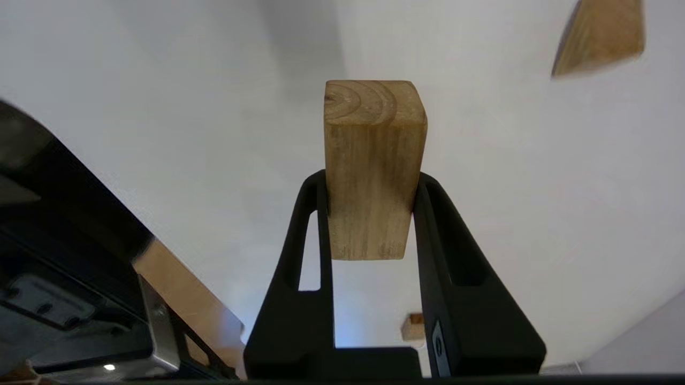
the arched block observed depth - 10cm
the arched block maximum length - 6cm
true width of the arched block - 3cm
